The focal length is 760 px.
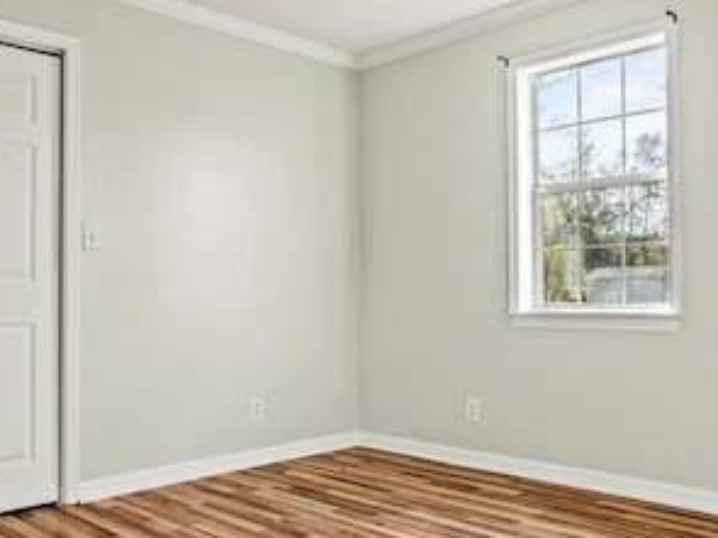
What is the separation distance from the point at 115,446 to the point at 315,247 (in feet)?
5.55

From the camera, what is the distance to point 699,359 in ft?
11.0

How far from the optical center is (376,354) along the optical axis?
480 cm

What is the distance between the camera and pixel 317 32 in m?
4.51

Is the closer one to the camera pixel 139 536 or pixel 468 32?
pixel 139 536

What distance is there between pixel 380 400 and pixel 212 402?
44.6 inches

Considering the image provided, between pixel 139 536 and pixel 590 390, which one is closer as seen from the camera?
pixel 139 536

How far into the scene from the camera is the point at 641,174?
361 cm

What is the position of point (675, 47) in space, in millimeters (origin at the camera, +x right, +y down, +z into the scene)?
(1427, -991, 3457)

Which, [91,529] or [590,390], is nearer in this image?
[91,529]

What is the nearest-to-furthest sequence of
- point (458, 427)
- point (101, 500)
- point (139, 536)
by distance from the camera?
point (139, 536), point (101, 500), point (458, 427)

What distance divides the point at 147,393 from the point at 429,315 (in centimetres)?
166

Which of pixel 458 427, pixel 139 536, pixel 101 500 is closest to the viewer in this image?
pixel 139 536

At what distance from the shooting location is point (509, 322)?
408 centimetres

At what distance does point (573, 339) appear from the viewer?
3804mm

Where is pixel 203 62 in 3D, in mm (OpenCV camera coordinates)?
(-834, -1105, 4177)

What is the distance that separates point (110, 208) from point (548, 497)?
8.27 ft

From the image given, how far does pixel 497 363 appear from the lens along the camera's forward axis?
4.13 meters

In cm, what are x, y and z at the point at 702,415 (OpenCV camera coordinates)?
(152, 65, 332)

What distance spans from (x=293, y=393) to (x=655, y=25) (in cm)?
274

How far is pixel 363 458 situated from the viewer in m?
4.46

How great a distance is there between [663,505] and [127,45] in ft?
11.0

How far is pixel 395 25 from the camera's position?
4389 millimetres
